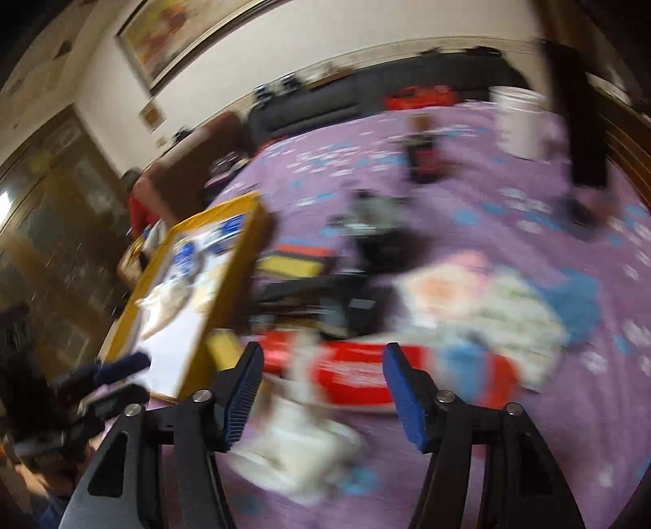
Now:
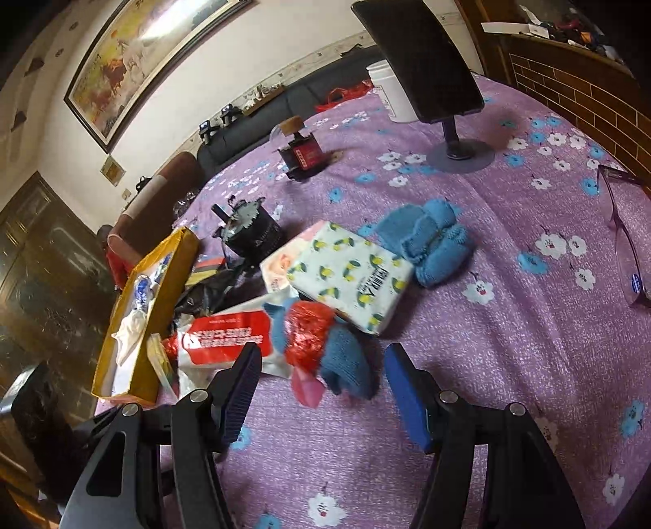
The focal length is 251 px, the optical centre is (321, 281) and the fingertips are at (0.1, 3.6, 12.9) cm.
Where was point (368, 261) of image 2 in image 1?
[541, 320]
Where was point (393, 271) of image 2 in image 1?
[557, 335]
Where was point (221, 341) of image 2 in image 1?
[378, 379]
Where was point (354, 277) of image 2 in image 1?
[533, 335]
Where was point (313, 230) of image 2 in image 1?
[477, 262]
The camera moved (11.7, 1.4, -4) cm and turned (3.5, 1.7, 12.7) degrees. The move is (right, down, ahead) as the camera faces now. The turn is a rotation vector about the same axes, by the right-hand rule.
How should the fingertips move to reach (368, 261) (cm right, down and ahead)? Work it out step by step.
Same point in image 1: (541, 320)
Lens distortion: too large to triangulate
Depth by eye ≈ 15.9 cm
Right of the camera = (x - centre x) · depth / focal length = (368 - 321) · 15.9 / 251 = 3.0 cm
Down from the camera = (y - centre y) · depth / focal length = (261 - 281) · 15.9 / 251 = -1.3 cm
From the fingertips = (right, down, depth) - fingertips = (3.0, -1.3, 15.9) - (0.1, 3.6, 12.9) = (2.9, -4.9, 3.0) cm
Would closing now pinch that exact spot? no
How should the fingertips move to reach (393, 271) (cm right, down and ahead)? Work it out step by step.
Same point in image 1: (557, 335)
Lens distortion: too large to triangulate
Depth by eye ≈ 15.3 cm
Right of the camera = (x - centre x) · depth / focal length = (393 - 321) · 15.3 / 251 = 4.4 cm
Down from the camera = (y - centre y) · depth / focal length = (271 - 281) · 15.3 / 251 = -0.6 cm
From the fingertips = (right, down, depth) - fingertips = (4.4, -0.6, 15.3) - (0.1, 3.6, 12.9) = (4.3, -4.2, 2.4) cm
Would closing now pinch that exact spot? no
